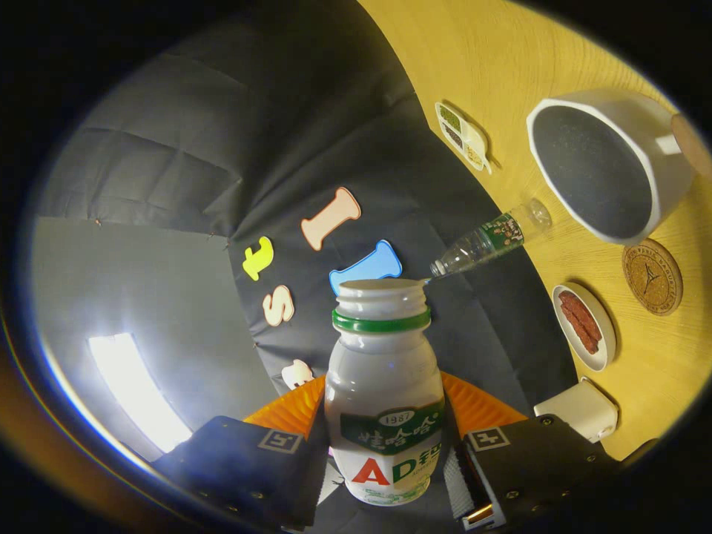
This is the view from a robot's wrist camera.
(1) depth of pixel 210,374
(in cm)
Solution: 97.5
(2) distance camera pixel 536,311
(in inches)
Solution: 20.1
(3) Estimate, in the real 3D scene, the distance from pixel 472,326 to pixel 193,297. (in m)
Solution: 1.328
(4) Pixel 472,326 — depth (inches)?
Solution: 24.0
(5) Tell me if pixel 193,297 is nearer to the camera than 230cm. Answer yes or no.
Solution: Yes.
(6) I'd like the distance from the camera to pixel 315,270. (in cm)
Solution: 96.3
